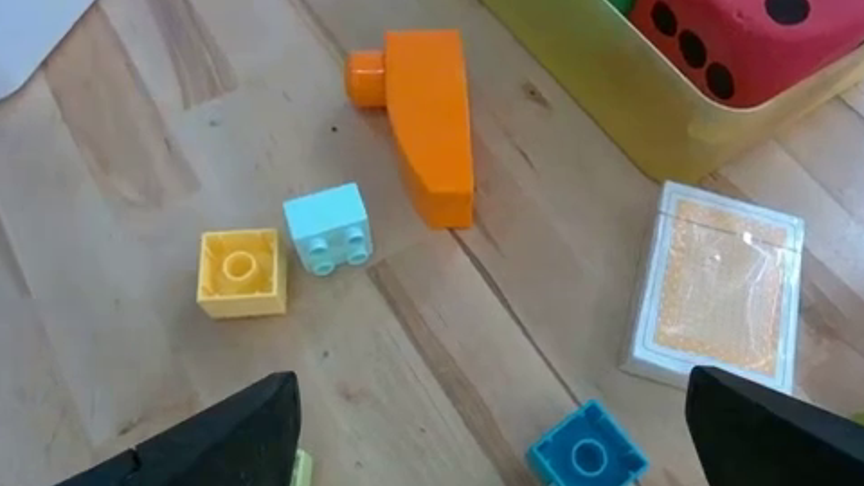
Prompt: If the yellow block at pixel x=242, y=290 and the orange block at pixel x=409, y=78 are sorted by x with reverse=False, which ends up last, the yellow block at pixel x=242, y=290 or the orange block at pixel x=409, y=78?
Response: the orange block

Prompt: If you scanned the image starting at its left edge, which would you reach last, the orange block at pixel x=409, y=78 or the yellow block at pixel x=242, y=290?
Response: the orange block

